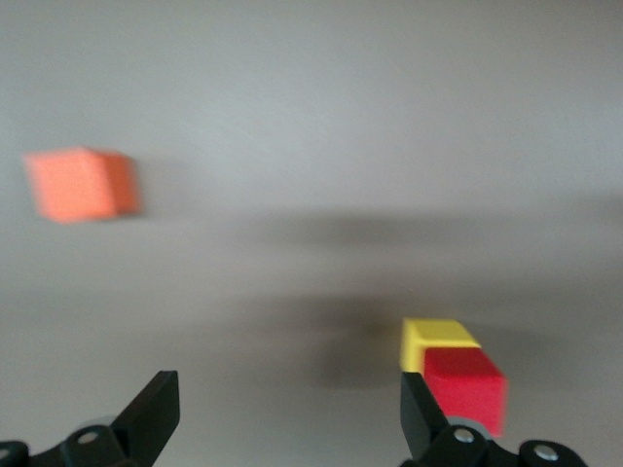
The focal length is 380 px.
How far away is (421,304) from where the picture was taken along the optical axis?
356 millimetres

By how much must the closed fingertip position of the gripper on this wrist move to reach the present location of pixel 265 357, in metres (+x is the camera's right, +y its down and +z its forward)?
(-0.038, 0.055, 0.205)

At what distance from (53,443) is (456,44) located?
549 millimetres

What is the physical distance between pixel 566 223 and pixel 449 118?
0.145 meters

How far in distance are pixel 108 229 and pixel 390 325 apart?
280mm

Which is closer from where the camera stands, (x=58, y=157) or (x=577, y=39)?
(x=58, y=157)

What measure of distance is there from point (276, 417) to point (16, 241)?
0.303m

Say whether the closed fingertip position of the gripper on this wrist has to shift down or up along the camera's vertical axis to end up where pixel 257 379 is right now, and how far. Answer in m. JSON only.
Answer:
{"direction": "down", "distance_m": 0.079}

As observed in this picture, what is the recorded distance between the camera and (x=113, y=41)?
31.7 centimetres

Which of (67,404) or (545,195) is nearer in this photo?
(545,195)

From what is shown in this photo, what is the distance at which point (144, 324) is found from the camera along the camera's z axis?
1.197 feet

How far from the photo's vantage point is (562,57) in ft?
1.029

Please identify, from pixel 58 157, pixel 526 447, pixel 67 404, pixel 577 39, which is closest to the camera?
pixel 526 447

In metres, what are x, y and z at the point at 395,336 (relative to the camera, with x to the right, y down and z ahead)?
(0.078, 0.095, 0.363)

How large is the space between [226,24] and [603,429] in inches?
20.68

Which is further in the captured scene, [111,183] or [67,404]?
[67,404]

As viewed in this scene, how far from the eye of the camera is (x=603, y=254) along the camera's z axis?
13.57 inches

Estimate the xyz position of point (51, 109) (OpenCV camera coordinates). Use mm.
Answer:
(-231, -113, 328)

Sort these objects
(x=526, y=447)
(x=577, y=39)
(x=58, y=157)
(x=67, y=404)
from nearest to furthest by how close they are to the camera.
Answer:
1. (x=526, y=447)
2. (x=58, y=157)
3. (x=577, y=39)
4. (x=67, y=404)

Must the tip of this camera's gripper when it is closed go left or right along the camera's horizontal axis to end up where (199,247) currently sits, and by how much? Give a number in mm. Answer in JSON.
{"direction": "left", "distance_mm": 97}

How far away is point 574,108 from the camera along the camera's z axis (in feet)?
1.053

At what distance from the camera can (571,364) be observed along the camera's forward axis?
0.366 metres

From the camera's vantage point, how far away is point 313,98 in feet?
1.060

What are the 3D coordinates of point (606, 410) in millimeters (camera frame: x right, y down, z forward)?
(292, 172, 375)

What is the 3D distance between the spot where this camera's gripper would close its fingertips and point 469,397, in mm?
161

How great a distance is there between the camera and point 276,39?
0.315m

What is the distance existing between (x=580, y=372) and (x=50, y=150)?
0.542 meters
